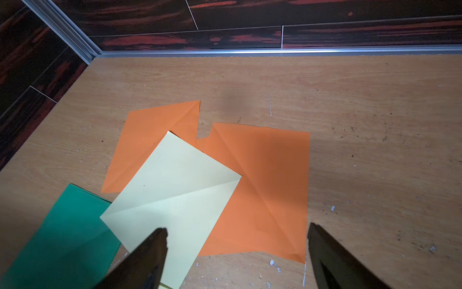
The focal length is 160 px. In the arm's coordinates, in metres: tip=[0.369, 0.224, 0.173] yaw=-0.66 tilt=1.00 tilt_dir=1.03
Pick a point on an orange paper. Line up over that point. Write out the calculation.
Orange paper: at (262, 221)
Going straight down, the gripper lands at: (255, 240)
Error right in the image ≈ 0.012 m
Error up in the image ≈ 0.024 m
Image right, in the arm's axes = (cos(yaw), sin(yaw)) = (cos(-0.66), sin(-0.66)) = (0.790, -0.613)
Image up, in the arm's axes = (-sin(yaw), cos(yaw)) = (0.613, 0.790)
Move = error right * image right + error up * image up = 0.012 * (0.790, -0.613) + 0.024 * (0.613, 0.790) = (0.024, 0.012) m
Target = tip + move = (0.369, 0.224) + (0.024, 0.012) = (0.393, 0.236) m
Distance to move = sqrt(0.024^2 + 0.012^2) = 0.027 m
Lined up before moving (within 0.02 m)? 0.027 >= 0.02, so no
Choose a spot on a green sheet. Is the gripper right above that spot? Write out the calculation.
Green sheet: at (66, 257)
Going straight down, the gripper lands at: (255, 240)
Error right in the image ≈ -0.322 m
Error up in the image ≈ -0.025 m
Image right, in the arm's axes = (cos(yaw), sin(yaw)) = (cos(-0.66), sin(-0.66)) = (0.790, -0.613)
Image up, in the arm's axes = (-sin(yaw), cos(yaw)) = (0.613, 0.790)
Move = error right * image right + error up * image up = -0.322 * (0.790, -0.613) + (-0.025) * (0.613, 0.790) = (-0.270, 0.178) m
Target = tip + move = (0.369, 0.224) + (-0.270, 0.178) = (0.099, 0.402) m
Distance to move = sqrt((-0.270)^2 + 0.178^2) = 0.323 m
Lined up (within 0.02 m)? 0.323 >= 0.02, so no
